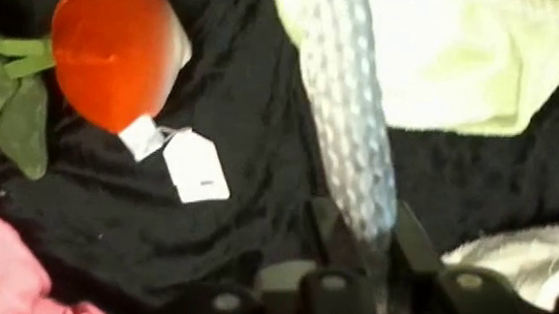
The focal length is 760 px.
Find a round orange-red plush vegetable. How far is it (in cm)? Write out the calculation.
Pixel: (119, 36)
Edge pixels: (53, 16), (174, 80)
Span in pixels = sqrt((174 - 53)^2 + (80 - 16)^2) = 137 px
Real span ≈ 7.1 cm
Depth = focal length * real span / span in pixels = 760 * 7.1 / 137 = 39.4 cm
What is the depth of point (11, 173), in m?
0.519
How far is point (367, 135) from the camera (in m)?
0.151
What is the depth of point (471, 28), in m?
0.369
